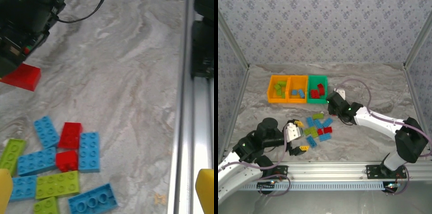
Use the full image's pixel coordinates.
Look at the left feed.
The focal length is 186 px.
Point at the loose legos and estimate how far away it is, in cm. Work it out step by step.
Position in the image: (61, 162)
Edge pixels: (56, 162), (77, 159)
Apparent size = sqrt((77 - 56)^2 + (162 - 159)^2) = 21 px
Actual size ≈ 3.3 cm
Depth = focal length * actual size / apparent size = 186 * 3.3 / 21 = 29.2 cm
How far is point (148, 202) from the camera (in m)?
0.26
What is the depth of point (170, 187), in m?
0.27
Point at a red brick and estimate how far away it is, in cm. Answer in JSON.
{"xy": [17, 77], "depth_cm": 26.3}
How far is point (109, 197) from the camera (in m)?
0.26
